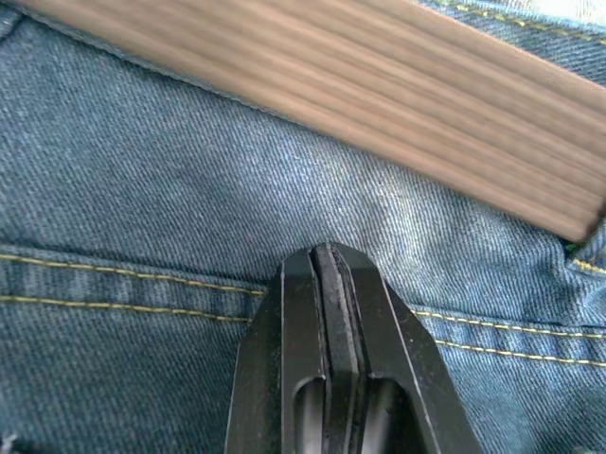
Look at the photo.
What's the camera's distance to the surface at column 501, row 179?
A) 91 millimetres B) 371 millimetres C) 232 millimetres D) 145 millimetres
A) 91 millimetres
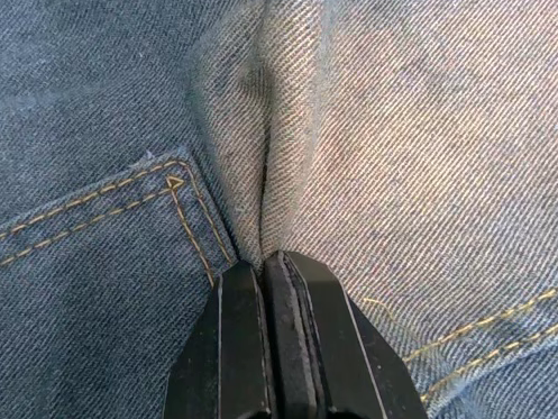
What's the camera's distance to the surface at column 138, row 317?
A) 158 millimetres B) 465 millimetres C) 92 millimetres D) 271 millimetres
C) 92 millimetres
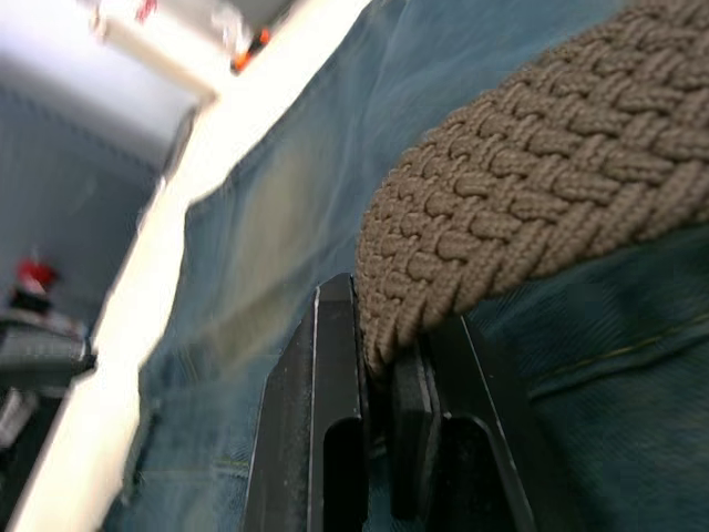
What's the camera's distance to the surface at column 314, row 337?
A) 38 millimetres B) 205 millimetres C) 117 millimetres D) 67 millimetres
D) 67 millimetres
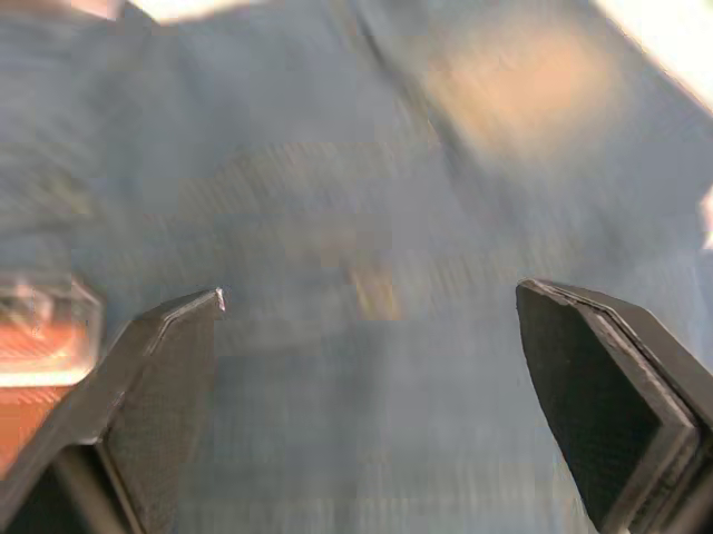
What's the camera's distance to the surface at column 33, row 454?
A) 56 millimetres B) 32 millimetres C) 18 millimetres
A) 56 millimetres
